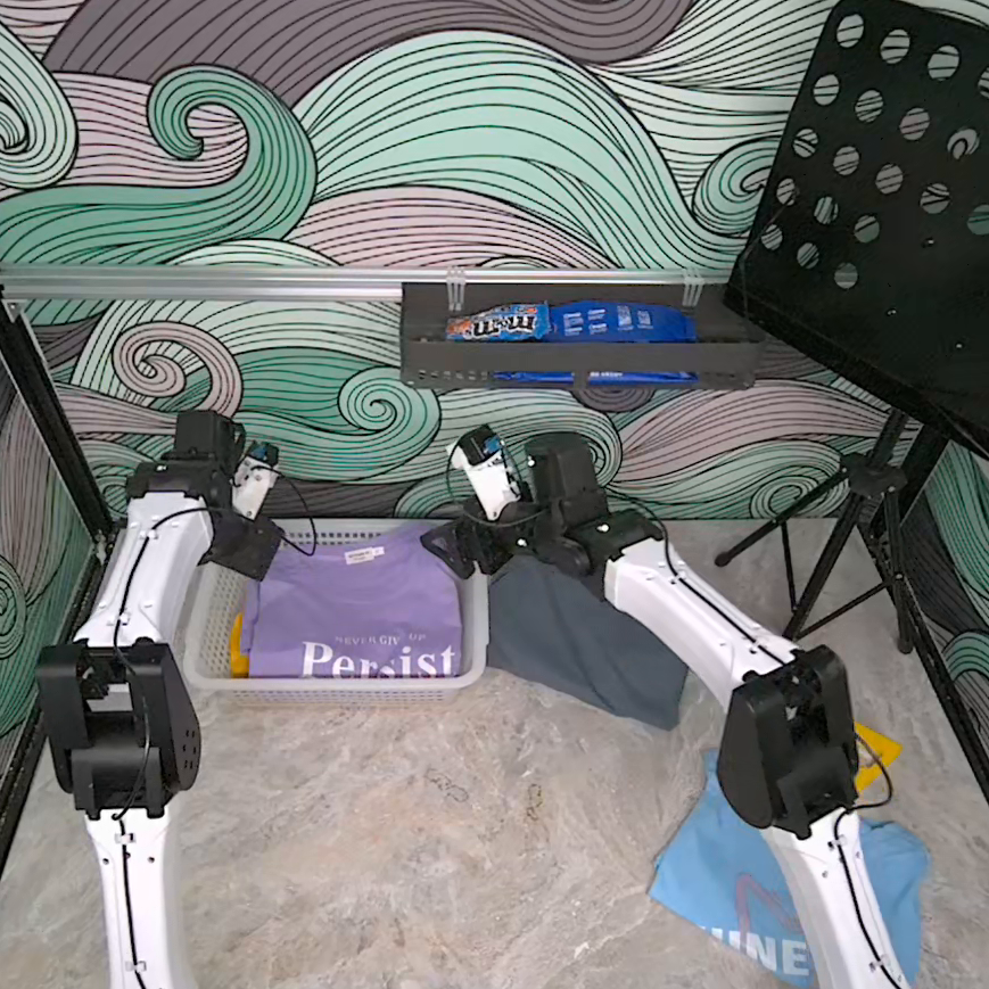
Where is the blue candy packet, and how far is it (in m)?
(602, 321), 0.937 m
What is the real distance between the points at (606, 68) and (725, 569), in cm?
65.3
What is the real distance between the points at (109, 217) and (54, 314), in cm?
15.5
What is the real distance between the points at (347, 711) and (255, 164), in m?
0.630
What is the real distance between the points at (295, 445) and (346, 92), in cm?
47.5
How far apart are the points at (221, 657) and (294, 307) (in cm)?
44.3
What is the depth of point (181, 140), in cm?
86.2
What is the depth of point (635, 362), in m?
0.913
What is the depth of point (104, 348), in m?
1.058
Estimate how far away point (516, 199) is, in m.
0.911
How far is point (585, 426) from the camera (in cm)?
117.0
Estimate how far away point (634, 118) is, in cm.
85.0
